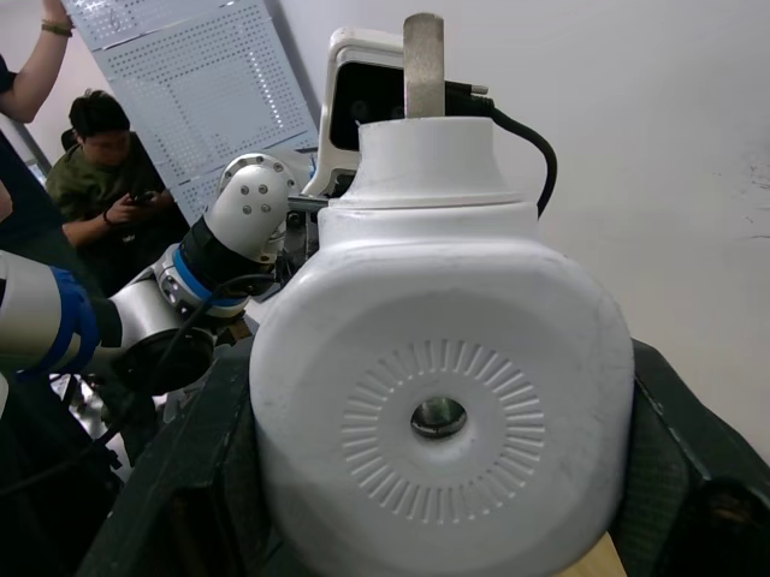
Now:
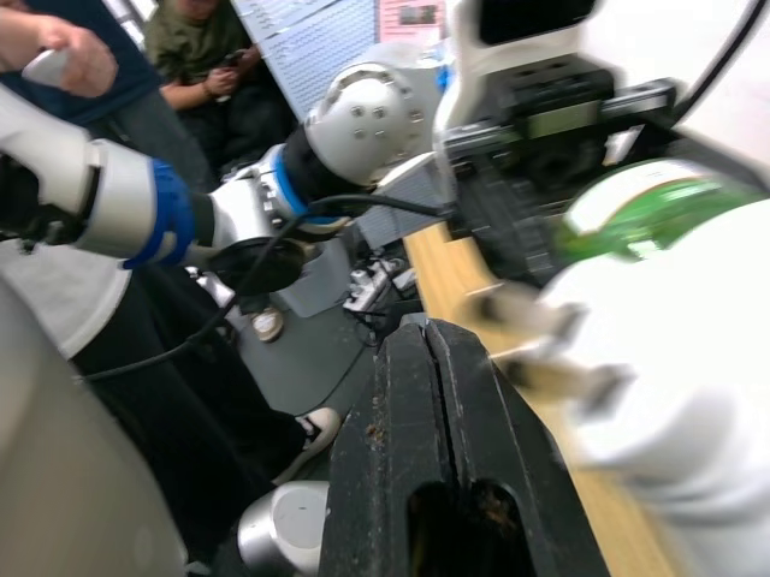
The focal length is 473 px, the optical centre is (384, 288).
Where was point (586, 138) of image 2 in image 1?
hidden
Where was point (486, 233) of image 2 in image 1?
moved
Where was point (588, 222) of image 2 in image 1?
moved
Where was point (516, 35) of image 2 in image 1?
hidden
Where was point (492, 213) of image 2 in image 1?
moved
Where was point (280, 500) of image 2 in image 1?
out of view
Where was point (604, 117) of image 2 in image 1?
hidden
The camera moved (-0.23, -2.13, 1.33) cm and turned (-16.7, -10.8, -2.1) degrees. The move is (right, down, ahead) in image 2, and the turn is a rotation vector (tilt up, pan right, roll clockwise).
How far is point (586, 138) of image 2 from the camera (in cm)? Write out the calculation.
In image 1: hidden, so can't triangulate
Estimated depth ~ 14.9 cm
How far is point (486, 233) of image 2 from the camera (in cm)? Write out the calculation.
In image 1: it moved, so can't triangulate
Estimated depth ~ 12.9 cm
